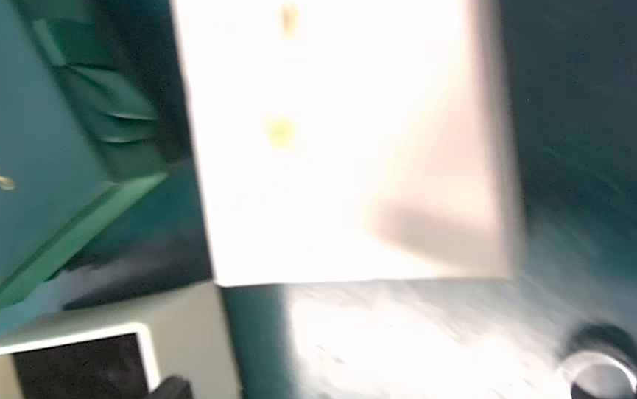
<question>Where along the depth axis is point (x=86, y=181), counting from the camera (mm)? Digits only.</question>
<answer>158</answer>
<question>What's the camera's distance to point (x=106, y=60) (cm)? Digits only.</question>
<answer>16.7</answer>
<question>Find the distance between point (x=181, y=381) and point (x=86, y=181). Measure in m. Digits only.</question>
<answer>0.083</answer>
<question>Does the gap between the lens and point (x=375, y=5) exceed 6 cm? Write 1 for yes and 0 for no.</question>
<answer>1</answer>
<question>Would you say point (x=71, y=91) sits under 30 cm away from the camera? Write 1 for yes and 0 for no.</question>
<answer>1</answer>
